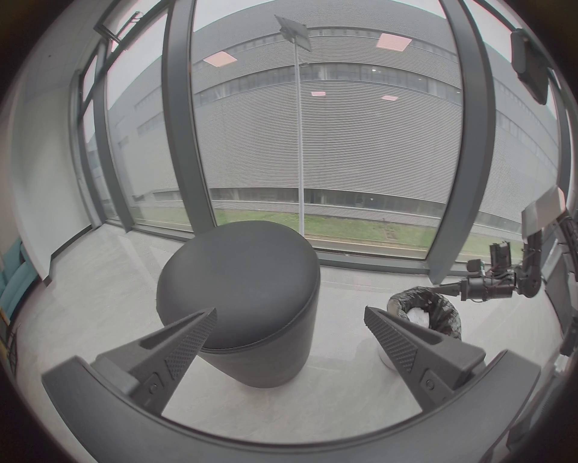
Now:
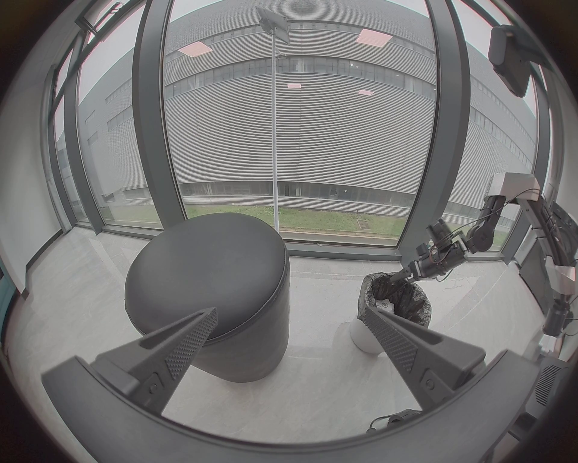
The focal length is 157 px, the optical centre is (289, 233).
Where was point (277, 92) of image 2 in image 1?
[302, 99]
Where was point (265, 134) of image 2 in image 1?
[291, 142]
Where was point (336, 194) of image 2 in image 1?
[362, 203]
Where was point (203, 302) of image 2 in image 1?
[234, 310]
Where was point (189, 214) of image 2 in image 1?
[218, 218]
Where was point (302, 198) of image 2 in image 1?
[327, 205]
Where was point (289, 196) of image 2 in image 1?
[314, 204]
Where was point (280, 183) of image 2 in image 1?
[306, 190]
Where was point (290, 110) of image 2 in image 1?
[316, 118]
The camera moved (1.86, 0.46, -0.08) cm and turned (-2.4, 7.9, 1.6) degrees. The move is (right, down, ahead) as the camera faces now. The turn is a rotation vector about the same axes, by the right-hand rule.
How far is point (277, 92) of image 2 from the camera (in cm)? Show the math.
Same point in image 1: (302, 99)
Lens distortion: too large to triangulate
Depth by eye ≈ 48.4 cm
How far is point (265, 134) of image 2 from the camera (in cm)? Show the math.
Same point in image 1: (291, 142)
Lens distortion: too large to triangulate
Depth by eye ≈ 58.8 cm
